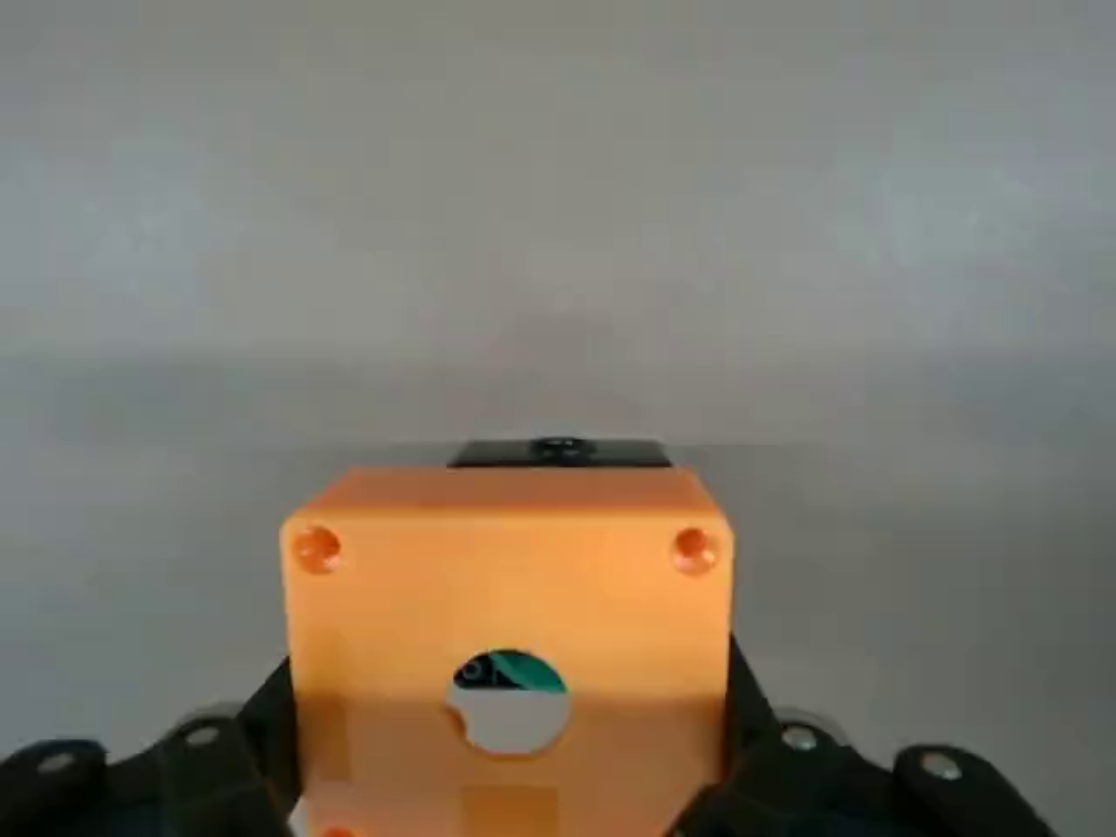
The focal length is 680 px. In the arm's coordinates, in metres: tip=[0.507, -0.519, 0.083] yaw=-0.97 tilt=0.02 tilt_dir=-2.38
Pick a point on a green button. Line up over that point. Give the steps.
Green button: pixel (510, 673)
Going straight down, the gripper lands at: (525, 647)
Gap right in the image ≈ -0.003 m
Gap up in the image ≈ -0.004 m
Image right, in the arm's axes = (cos(yaw), sin(yaw)) = (cos(-0.97), sin(-0.97)) = (0.565, -0.825)
Image up, in the arm's axes = (-sin(yaw), cos(yaw)) = (0.825, 0.565)
Move = gap right * image right + gap up * image up = -0.003 * (0.565, -0.825) + (-0.004) * (0.825, 0.565) = (-0.005, 0.000) m
Goal = tip + move = (0.507, -0.519) + (-0.005, 0.000) = (0.502, -0.519) m
Distance to move = sqrt((-0.005)^2 + 0.000^2) = 0.005 m
Already lined up (within 0.02 m)? 0.005 < 0.02, so yes
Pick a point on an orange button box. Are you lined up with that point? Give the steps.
Orange button box: pixel (508, 602)
Going straight down, the gripper lands at: (525, 647)
Gap right in the image ≈ 0.000 m
Gap up in the image ≈ 0.027 m
Image right, in the arm's axes = (cos(yaw), sin(yaw)) = (cos(-0.97), sin(-0.97)) = (0.565, -0.825)
Image up, in the arm's axes = (-sin(yaw), cos(yaw)) = (0.825, 0.565)
Move = gap right * image right + gap up * image up = 0.000 * (0.565, -0.825) + 0.027 * (0.825, 0.565) = (0.022, 0.015) m
Goal = tip + move = (0.507, -0.519) + (0.022, 0.015) = (0.529, -0.504) m
Distance to move = sqrt(0.022^2 + 0.015^2) = 0.027 m
Lined up (within 0.02 m)? 0.027 >= 0.02, so no
